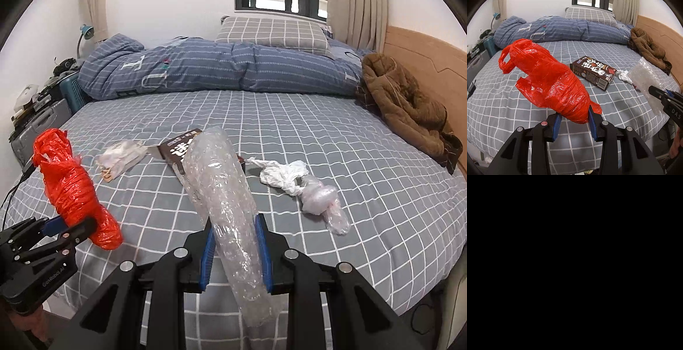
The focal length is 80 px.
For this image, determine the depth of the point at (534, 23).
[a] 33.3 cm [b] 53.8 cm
b
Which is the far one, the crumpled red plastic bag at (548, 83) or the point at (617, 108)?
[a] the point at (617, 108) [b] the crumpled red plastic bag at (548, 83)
a
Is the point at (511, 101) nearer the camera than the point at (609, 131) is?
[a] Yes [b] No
b
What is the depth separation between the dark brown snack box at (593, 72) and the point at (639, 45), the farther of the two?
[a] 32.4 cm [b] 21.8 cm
a
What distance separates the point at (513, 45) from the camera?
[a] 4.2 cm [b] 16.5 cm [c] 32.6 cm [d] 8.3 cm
d
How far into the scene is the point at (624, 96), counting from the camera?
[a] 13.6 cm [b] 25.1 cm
b
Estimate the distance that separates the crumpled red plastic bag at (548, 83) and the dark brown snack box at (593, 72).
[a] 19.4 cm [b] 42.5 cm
a
